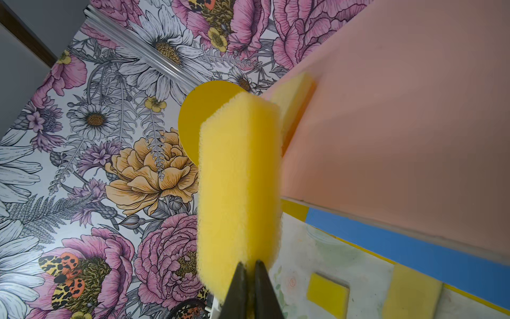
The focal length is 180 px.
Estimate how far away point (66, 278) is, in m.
0.552
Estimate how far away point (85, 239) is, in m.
0.572
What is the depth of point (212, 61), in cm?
57.5
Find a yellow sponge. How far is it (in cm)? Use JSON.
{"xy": [326, 294], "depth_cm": 48.2}
